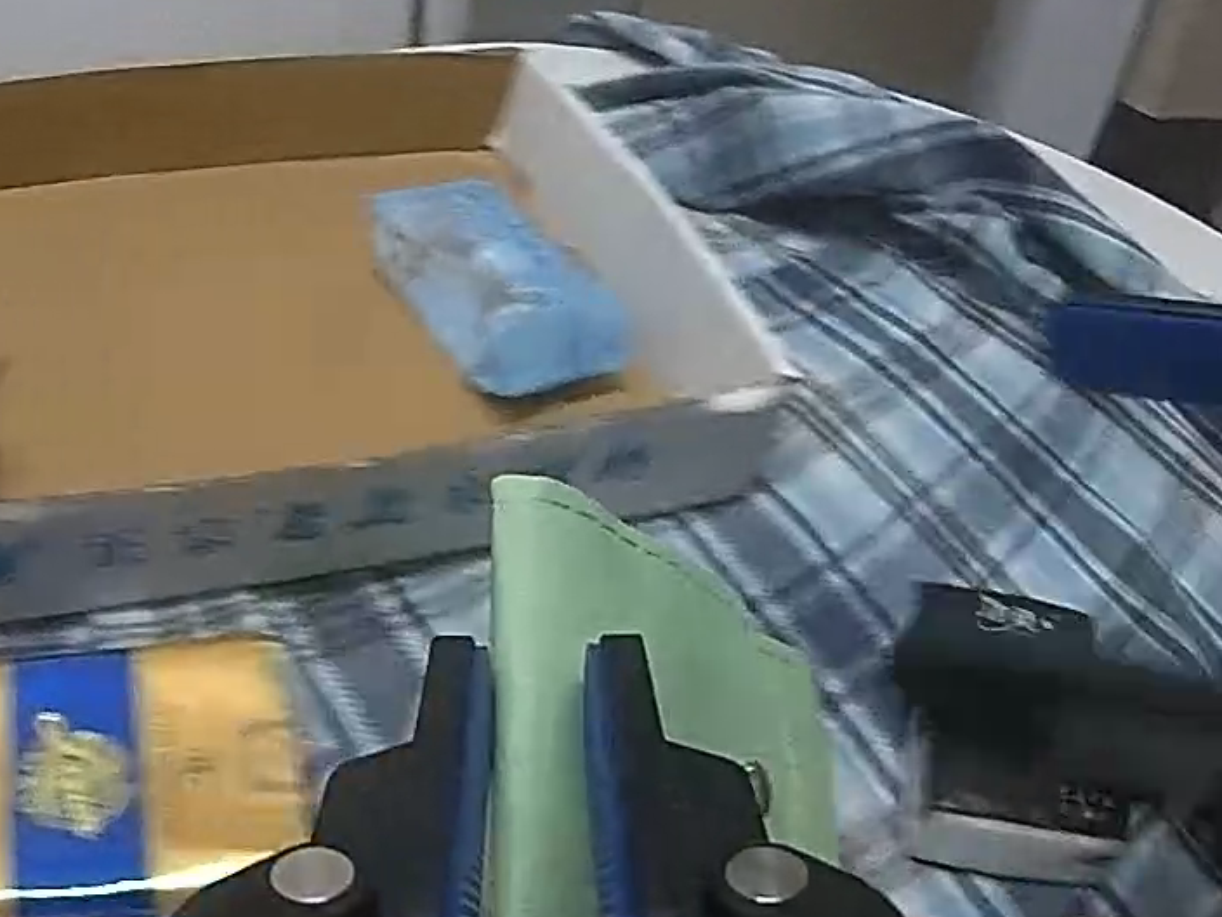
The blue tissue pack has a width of 4.2 centimeters.
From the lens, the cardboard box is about 21.6 centimeters away.
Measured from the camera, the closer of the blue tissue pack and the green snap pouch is the green snap pouch.
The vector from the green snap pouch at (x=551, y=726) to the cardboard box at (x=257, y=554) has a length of 11.3 centimeters.
